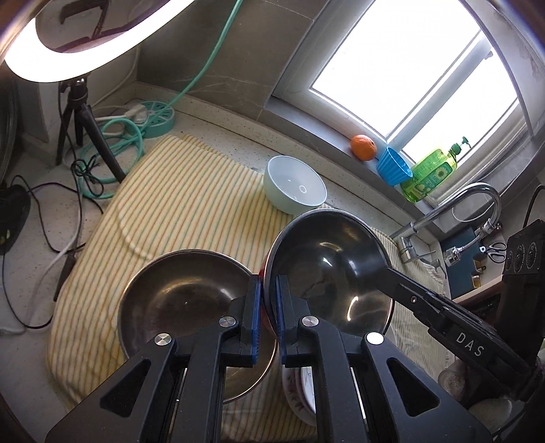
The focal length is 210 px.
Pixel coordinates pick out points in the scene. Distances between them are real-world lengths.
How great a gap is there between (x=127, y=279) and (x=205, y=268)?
108 millimetres

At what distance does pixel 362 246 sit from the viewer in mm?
164

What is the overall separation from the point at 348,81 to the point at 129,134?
557 millimetres

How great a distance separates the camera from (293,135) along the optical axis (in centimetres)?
46.7

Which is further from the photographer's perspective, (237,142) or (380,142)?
(380,142)

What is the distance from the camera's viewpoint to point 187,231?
0.863 feet

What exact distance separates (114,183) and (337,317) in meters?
0.367

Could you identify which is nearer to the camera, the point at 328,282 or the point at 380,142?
the point at 328,282

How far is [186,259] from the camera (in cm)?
18.3

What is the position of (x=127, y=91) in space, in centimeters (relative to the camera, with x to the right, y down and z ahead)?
(-35.1, -33.5, 34.9)

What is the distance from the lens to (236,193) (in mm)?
332

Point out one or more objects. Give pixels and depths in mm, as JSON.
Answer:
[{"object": "striped yellow towel", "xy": [177, 211], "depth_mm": 270}]

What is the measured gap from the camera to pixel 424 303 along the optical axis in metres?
0.104

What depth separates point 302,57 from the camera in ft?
1.280

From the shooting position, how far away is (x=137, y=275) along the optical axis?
0.150 m

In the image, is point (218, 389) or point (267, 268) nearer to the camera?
point (218, 389)

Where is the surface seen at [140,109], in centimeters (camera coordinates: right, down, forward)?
(-24.6, -22.4, 30.0)

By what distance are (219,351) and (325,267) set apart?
4.91 inches
